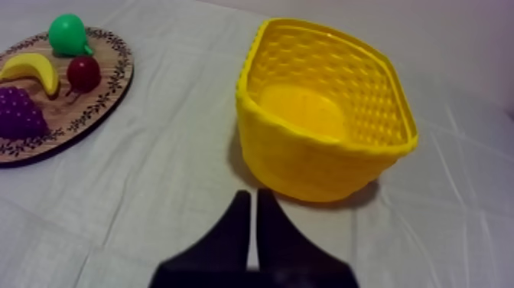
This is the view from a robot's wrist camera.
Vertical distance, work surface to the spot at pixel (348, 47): 8.6cm.
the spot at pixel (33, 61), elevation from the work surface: 3.0cm.
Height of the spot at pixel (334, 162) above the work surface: 8.3cm.
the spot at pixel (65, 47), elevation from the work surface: 2.1cm.
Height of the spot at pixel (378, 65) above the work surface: 8.7cm.
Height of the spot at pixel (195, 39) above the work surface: 0.0cm.
